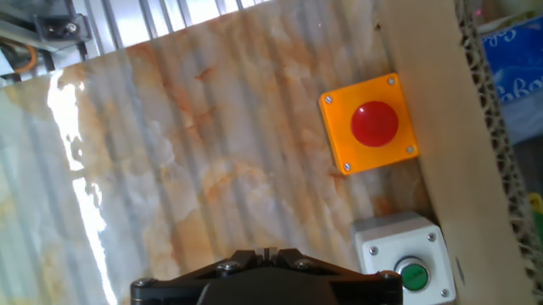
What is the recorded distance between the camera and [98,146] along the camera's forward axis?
0.424 metres

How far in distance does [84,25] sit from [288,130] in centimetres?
24.7

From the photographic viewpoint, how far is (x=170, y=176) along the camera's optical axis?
1.385 ft

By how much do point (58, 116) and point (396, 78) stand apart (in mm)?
357

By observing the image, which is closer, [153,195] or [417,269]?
[417,269]

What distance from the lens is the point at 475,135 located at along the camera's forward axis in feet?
0.496

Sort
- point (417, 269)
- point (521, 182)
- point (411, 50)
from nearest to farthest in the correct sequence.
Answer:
1. point (521, 182)
2. point (411, 50)
3. point (417, 269)

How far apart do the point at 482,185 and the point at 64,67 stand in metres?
0.423

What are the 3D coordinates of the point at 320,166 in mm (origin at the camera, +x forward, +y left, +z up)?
(416, -50, -19)

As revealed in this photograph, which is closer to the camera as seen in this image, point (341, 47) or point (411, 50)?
point (411, 50)

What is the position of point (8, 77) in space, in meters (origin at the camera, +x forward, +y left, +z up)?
(0.423, 0.292, 0.079)

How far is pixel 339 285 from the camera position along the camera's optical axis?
4.48 inches

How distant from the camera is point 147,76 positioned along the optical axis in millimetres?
418

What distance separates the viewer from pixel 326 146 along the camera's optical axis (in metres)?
0.415

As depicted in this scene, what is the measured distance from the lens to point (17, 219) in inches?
16.93

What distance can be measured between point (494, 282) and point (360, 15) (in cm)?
30.2

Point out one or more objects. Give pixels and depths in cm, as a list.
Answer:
- white box (405, 259): 33.8 cm
- orange box (372, 123): 32.8 cm

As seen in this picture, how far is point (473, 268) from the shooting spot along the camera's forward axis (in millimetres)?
233
